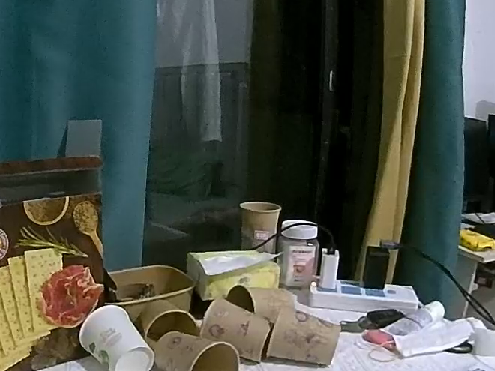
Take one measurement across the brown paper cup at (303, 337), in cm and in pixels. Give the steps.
True size ≈ 6.3 cm
Opposite edges: (300, 361), (308, 313)
Apparent size = √((308 - 300)² + (361 - 313)²) = 49 px
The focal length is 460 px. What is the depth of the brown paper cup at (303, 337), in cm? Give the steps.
Distance = focal length · true size / apparent size = 460 · 6.3 / 49 = 59.1 cm
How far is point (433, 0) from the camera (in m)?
0.99
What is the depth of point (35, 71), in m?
0.58
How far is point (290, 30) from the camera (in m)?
1.28
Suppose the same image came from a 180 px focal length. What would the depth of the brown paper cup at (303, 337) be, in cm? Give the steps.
Distance = focal length · true size / apparent size = 180 · 6.3 / 49 = 23.1 cm
